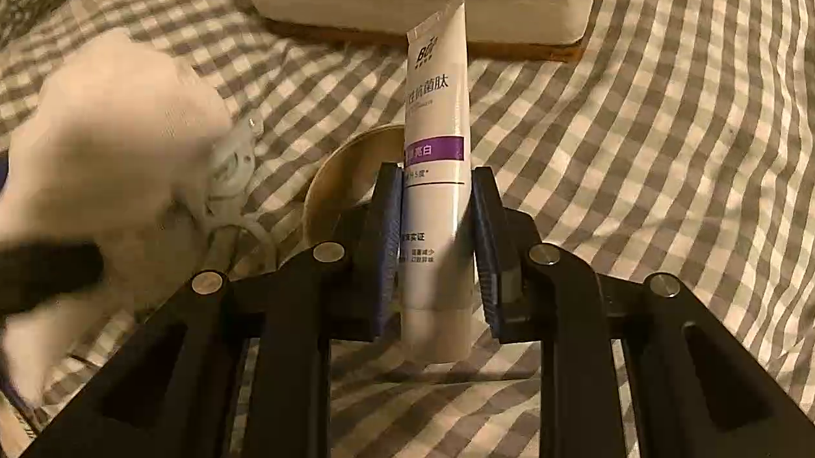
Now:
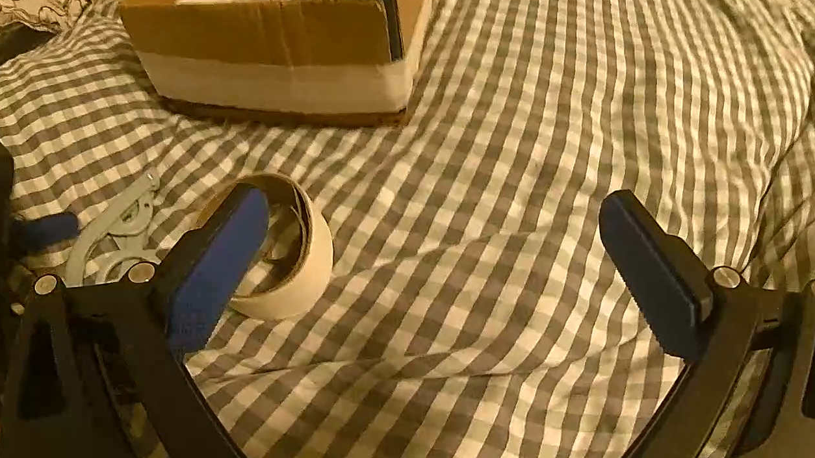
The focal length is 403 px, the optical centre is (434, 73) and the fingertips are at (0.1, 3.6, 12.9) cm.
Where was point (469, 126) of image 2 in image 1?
[657, 72]
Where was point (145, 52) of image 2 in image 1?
out of view
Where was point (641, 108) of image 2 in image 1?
out of view
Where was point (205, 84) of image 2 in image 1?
[322, 3]
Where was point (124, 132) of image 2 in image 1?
[218, 66]
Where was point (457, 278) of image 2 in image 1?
[642, 275]
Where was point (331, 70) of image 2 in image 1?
out of view
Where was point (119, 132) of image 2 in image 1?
[211, 66]
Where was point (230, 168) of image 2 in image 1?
[353, 108]
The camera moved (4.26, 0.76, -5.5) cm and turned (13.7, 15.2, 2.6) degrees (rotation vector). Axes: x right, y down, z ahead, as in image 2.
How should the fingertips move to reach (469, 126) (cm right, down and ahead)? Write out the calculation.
Same point in image 1: (657, 72)
Lens distortion: too large to triangulate
Estimated depth ~ 26.3 cm
Right of the camera = (x - centre x) * depth / focal length = (469 - 434) * 26.3 / 403 = 2.3 cm
Down from the camera = (y - centre y) * depth / focal length = (126 - 73) * 26.3 / 403 = 3.5 cm
Offset = (right, down, depth) - fingertips = (2.3, 3.5, 26.3) - (0.1, 3.6, 12.9) = (2.2, -0.1, 13.4) cm
Between the fingers? no
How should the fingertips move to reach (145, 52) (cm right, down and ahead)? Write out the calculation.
Same point in image 1: out of view, so can't triangulate
Estimated depth ~ 24.5 cm
Right of the camera ~ -21.8 cm
Down from the camera ~ -1.5 cm
Offset = (right, down, depth) - fingertips = (-21.8, -1.5, 24.5) - (0.1, 3.6, 12.9) = (-21.9, -5.1, 11.6) cm
Between the fingers? no
